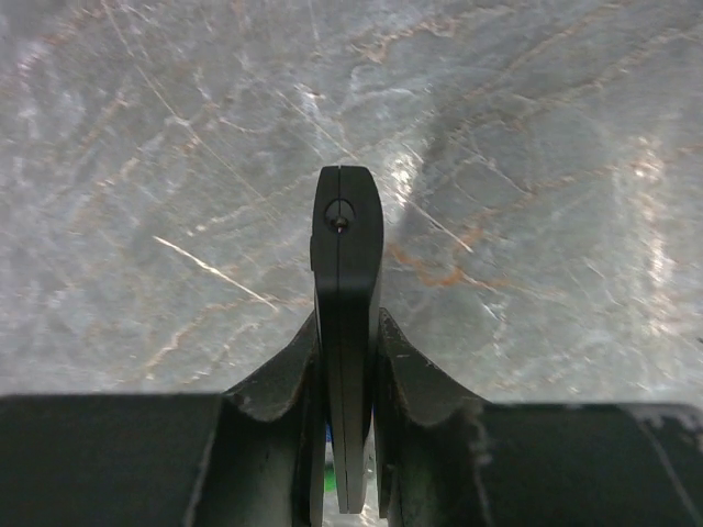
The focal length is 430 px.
1. Estimate how far from the lens the remote seen at [348, 253] is. A rough figure will do. Say it as you would aloud.
eight centimetres
2. Which of pixel [415, 238] and pixel [283, 282] is at the greater distance from the camera?
pixel [283, 282]
3. Quick one: pixel [610, 51] nearer the lens than pixel [583, 397]? Return a boolean.
true
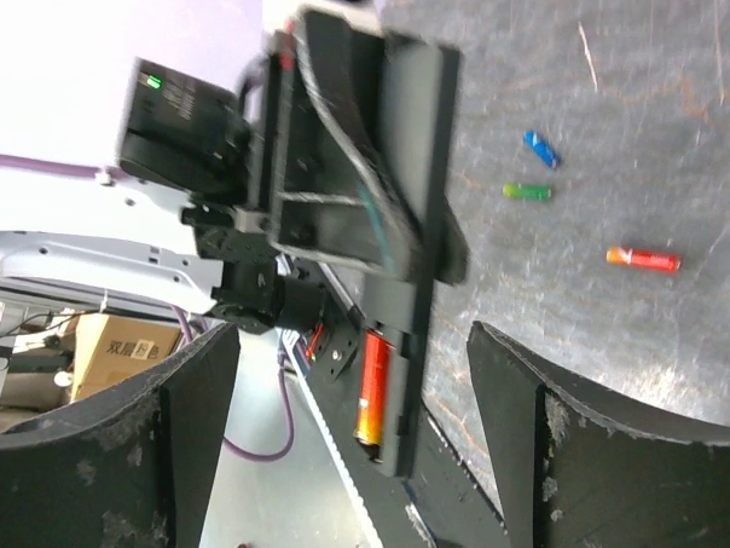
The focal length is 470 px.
4. Estimate how far from the lens the orange-red battery seen at [372, 387] is. A rough figure will do. Say it as you would aloud.
eighteen centimetres
5. Which of pixel [677, 437] and pixel [117, 257] is at the greater distance from the camera?
pixel [117, 257]
6. Quick one: pixel [131, 64] nearer the lens than pixel [679, 310]? Return a boolean.
false
